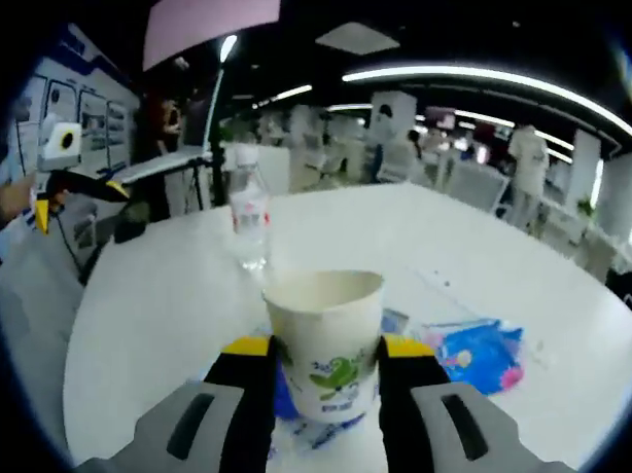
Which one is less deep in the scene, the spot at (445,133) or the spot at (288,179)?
The spot at (288,179) is nearer the lens.
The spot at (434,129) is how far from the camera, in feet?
Looks like 8.9ft.
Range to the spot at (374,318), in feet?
0.3ft, roughly.
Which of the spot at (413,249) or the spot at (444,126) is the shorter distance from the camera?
The spot at (413,249) is closer to the camera.
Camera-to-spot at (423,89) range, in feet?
Estimated at 12.9ft.
